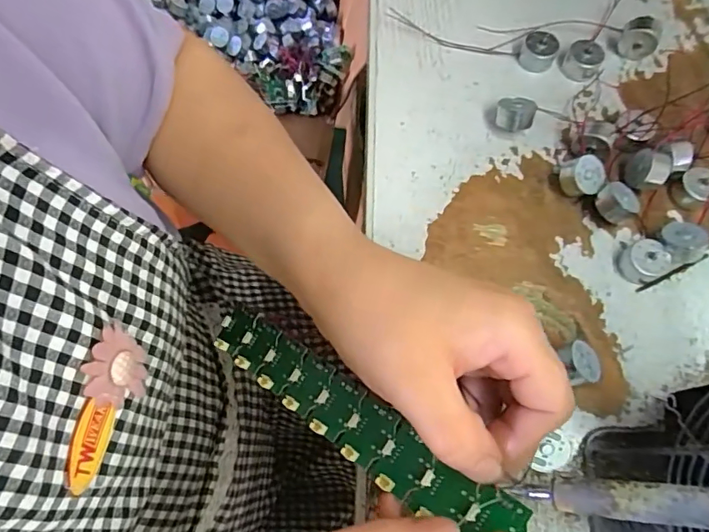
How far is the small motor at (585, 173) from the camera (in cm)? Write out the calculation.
Edge pixels: (557, 176), (606, 176)
Actual size ≈ 3.0 cm
Apparent size = 606 - 557 = 49 px
Focal length ≈ 500 px
Depth = focal length * actual size / apparent size = 500 * 3.0 / 49 = 30.6 cm
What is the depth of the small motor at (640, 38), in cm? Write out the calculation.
Edge pixels: (615, 41), (659, 41)
Actual size ≈ 3.0 cm
Apparent size = 659 - 615 = 44 px
Depth = focal length * actual size / apparent size = 500 * 3.0 / 44 = 34.1 cm
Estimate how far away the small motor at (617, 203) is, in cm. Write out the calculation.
Edge pixels: (594, 203), (640, 203)
Actual size ≈ 2.8 cm
Apparent size = 640 - 594 = 46 px
Depth = focal length * actual size / apparent size = 500 * 2.8 / 46 = 30.4 cm
